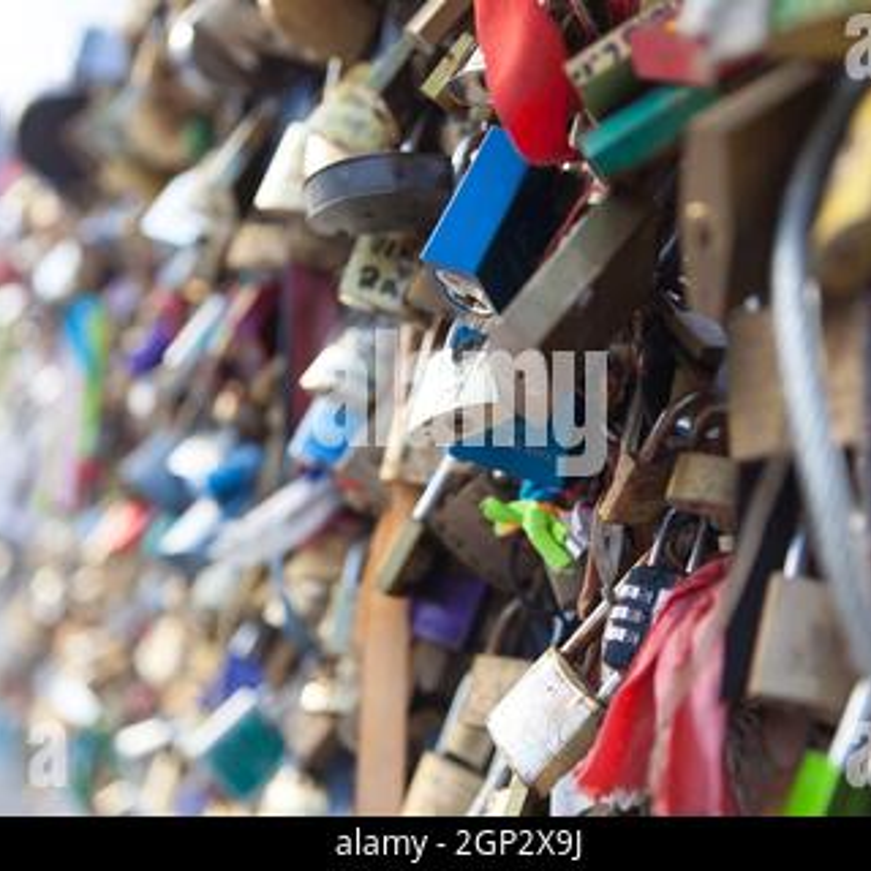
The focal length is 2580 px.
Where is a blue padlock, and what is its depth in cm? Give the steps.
Position in the image: (499, 227)
Opposite edges: (458, 306), (529, 164)
Span in pixels = sqrt((529 - 458)^2 + (306 - 164)^2) = 159 px
Real span: about 4.5 cm
Distance = focal length * real span / span in pixels = 2580 * 4.5 / 159 = 73.0 cm
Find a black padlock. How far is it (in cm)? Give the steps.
Position in the image: (379, 194)
Opposite edges: (308, 205), (450, 183)
Span in pixels = sqrt((450 - 308)^2 + (205 - 183)^2) = 144 px
Real span: about 4.4 cm
Distance = focal length * real span / span in pixels = 2580 * 4.4 / 144 = 78.8 cm
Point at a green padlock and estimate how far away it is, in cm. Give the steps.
Position in the image: (643, 129)
Opposite edges: (589, 161), (711, 91)
Span in pixels = sqrt((711 - 589)^2 + (161 - 91)^2) = 141 px
Real span: about 3.5 cm
Distance = focal length * real span / span in pixels = 2580 * 3.5 / 141 = 64.0 cm
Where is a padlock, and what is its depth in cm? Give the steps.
Position in the image: (741, 183)
Opposite edges: (700, 311), (779, 66)
Span in pixels = sqrt((779 - 700)^2 + (311 - 66)^2) = 257 px
Real span: about 5.9 cm
Distance = focal length * real span / span in pixels = 2580 * 5.9 / 257 = 59.2 cm
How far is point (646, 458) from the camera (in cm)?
72.0
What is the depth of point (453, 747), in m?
0.856
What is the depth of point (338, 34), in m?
0.912
